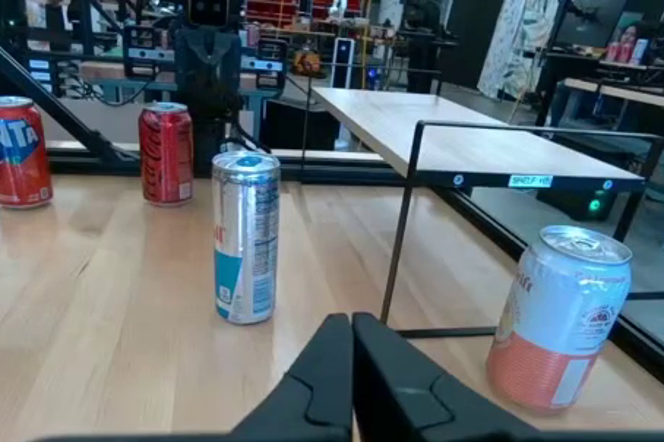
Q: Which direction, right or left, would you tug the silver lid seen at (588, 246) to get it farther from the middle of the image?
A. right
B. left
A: A
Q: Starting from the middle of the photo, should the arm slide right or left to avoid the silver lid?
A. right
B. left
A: B
